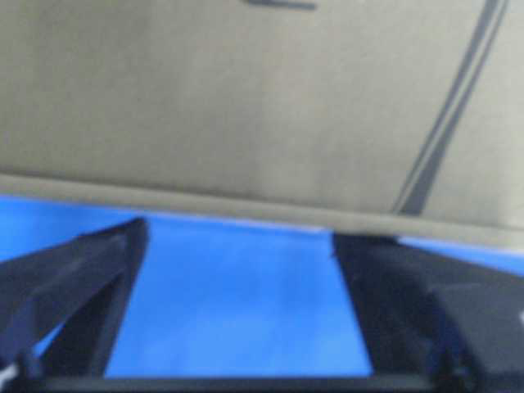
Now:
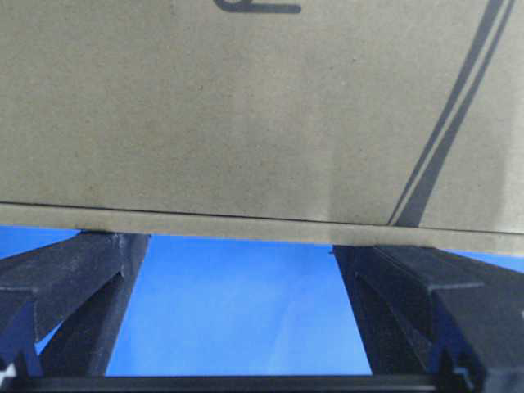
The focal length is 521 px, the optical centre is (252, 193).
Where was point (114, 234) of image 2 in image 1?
moved
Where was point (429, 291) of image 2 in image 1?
on the gripper
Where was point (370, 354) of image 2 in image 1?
on the gripper
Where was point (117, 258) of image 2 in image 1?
on the gripper
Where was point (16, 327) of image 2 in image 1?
on the gripper
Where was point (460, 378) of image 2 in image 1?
on the gripper
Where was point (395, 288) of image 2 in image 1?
on the gripper
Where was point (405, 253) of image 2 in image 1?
on the gripper
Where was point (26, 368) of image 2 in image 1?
on the gripper
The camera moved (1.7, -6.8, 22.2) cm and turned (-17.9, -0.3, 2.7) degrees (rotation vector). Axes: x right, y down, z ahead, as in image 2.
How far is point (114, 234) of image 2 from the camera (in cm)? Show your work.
Match in image 1: it moved, so can't triangulate
Estimated depth: about 13.3 cm
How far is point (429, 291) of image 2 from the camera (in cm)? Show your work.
Match in image 1: it moves with the camera, so can't triangulate
Estimated depth: about 9.6 cm
